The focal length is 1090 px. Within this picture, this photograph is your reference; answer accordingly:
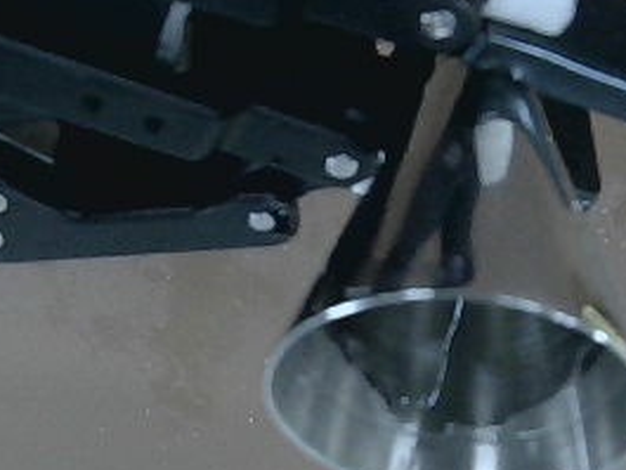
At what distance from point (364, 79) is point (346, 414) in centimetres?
6.1

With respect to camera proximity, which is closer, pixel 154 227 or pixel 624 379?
pixel 624 379

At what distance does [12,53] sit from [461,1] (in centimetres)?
6.2

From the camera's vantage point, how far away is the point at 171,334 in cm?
46.3

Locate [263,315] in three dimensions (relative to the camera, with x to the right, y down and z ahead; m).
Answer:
(-0.020, 0.033, 0.444)

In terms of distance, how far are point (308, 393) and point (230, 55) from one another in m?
0.056

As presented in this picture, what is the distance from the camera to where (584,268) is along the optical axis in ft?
0.437

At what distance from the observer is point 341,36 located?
0.186 metres

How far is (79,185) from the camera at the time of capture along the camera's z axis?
192mm

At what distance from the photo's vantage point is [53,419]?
1.681ft

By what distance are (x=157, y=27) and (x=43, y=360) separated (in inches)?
13.98

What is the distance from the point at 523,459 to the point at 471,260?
40 millimetres

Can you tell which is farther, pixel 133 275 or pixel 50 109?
pixel 133 275

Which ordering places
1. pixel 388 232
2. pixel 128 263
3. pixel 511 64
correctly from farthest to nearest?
pixel 128 263
pixel 511 64
pixel 388 232

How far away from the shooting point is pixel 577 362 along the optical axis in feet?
0.475

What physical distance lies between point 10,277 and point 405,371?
0.342 metres

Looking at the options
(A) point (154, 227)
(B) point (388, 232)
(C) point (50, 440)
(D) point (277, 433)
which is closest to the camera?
(B) point (388, 232)

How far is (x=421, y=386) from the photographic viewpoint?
0.502ft

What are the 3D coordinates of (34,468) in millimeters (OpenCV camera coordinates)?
(-139, 116, 539)

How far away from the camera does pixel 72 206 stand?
19.1cm

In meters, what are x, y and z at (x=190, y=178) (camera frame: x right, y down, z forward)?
(-0.021, -0.010, 0.190)

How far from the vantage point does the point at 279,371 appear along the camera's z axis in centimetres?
13.6

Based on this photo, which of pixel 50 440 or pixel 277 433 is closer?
pixel 277 433
